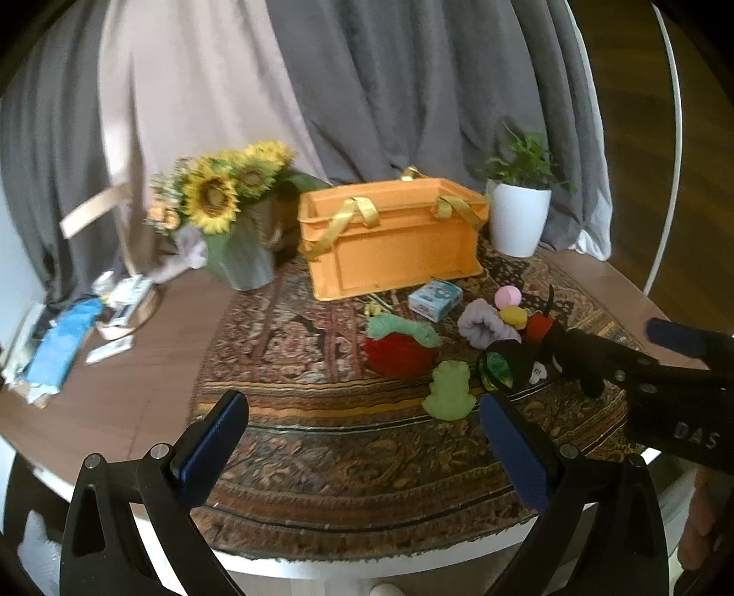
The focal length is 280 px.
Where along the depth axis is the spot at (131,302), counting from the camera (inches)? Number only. 17.6
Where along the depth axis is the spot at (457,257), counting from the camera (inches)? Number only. 17.7
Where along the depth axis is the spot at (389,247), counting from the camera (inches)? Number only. 16.3
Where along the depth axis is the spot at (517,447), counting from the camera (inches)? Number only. 2.9
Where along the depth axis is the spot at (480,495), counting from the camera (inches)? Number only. 7.7
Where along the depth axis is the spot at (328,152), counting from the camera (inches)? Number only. 22.9
